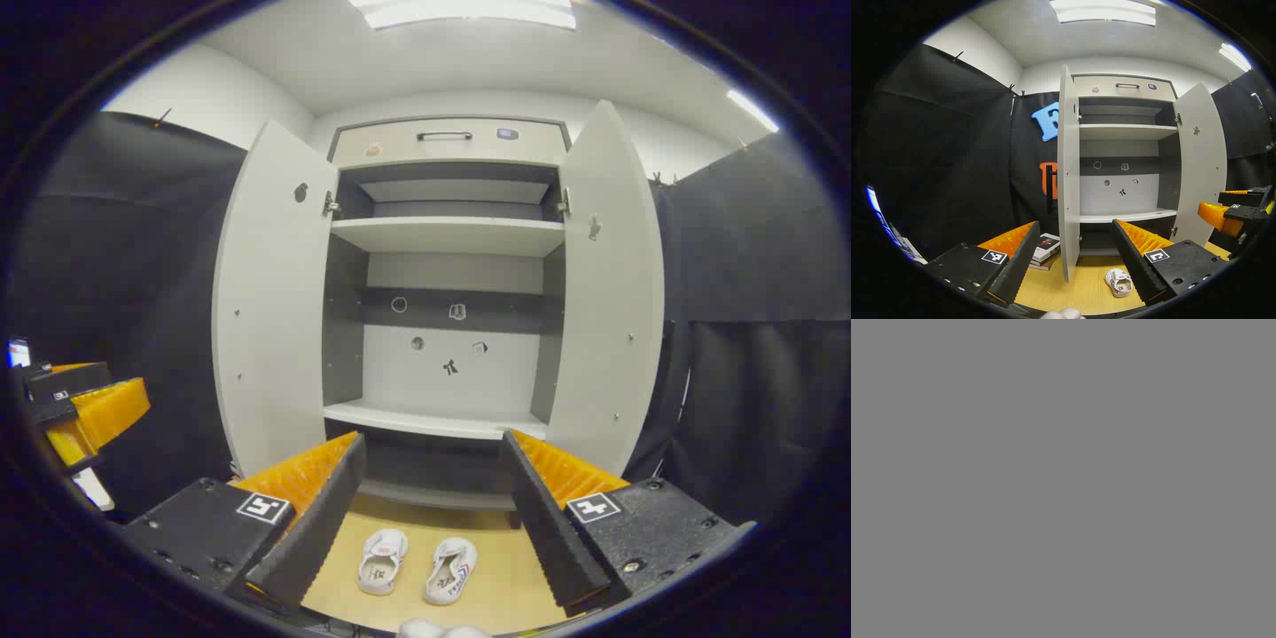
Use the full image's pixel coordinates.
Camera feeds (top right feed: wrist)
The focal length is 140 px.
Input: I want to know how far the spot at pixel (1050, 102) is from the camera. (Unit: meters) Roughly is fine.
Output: 0.98 meters
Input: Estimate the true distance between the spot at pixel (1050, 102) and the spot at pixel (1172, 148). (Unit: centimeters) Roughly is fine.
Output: 87 centimeters
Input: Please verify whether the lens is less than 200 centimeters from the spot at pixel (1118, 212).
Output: yes
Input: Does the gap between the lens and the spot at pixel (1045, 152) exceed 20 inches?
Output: yes
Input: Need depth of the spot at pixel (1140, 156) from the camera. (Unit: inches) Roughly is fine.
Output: 25 inches
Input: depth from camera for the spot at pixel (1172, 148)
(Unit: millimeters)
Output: 482 millimeters
